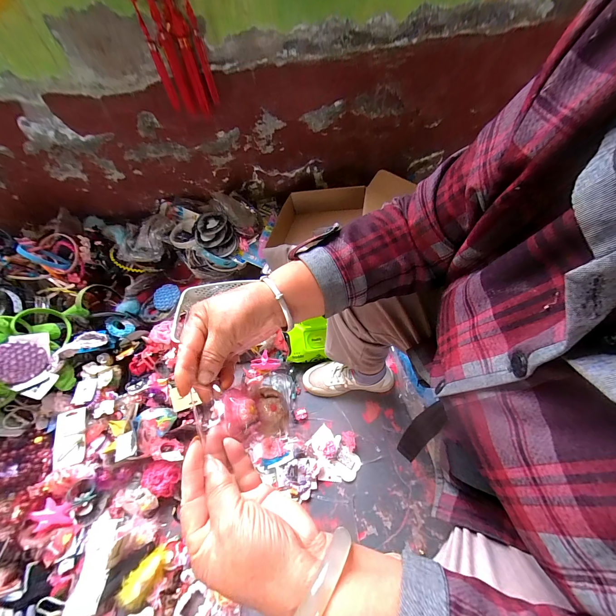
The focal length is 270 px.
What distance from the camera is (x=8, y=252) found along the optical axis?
79.0 centimetres

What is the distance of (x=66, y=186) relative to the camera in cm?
99.6

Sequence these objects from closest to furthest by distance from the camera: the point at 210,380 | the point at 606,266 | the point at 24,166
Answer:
the point at 606,266 < the point at 210,380 < the point at 24,166

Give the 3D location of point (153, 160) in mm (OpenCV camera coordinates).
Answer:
(-553, -527, 984)

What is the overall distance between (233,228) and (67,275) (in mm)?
557

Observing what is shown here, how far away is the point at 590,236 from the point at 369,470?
26.52 inches

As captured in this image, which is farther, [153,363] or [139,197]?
[139,197]

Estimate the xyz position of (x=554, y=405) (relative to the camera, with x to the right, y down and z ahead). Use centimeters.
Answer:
(16.6, 6.6, 18.5)

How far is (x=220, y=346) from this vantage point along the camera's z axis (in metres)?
0.254

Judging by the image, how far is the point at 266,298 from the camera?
10.69 inches

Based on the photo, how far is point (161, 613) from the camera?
1.781ft

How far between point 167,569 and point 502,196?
86.3 cm

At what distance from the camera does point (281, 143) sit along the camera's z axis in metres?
0.999

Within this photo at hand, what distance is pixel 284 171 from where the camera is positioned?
1.084 metres

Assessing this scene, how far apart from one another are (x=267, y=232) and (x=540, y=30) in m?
1.052

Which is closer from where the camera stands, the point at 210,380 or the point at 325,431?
the point at 210,380

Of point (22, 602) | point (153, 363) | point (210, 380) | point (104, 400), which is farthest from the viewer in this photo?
point (153, 363)

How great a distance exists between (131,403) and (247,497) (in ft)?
2.230

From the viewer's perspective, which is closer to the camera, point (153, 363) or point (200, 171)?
point (153, 363)

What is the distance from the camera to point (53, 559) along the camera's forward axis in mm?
577

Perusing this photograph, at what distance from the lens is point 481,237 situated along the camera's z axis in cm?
23.6

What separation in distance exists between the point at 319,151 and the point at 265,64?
1.021 feet

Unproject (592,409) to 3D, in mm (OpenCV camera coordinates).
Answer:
(173, 62, 167)
